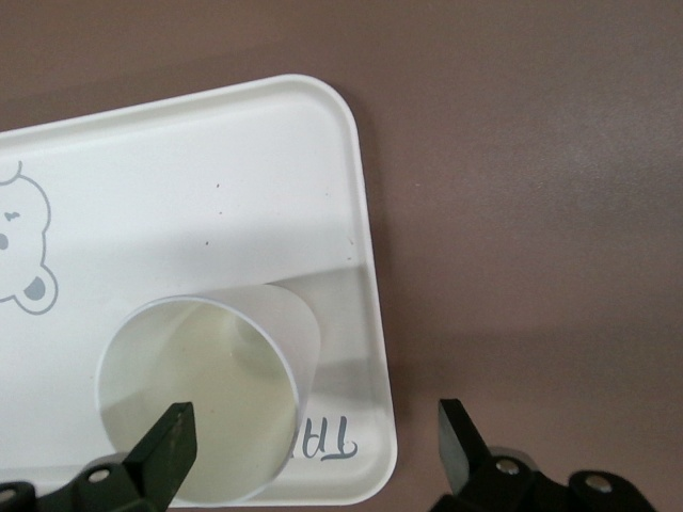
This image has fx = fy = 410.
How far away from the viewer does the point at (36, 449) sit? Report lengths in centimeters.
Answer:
25.7 centimeters
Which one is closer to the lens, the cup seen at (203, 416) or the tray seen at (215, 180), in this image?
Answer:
The cup
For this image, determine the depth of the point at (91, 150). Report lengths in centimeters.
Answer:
22.8 centimeters
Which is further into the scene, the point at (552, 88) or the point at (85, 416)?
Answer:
The point at (85, 416)
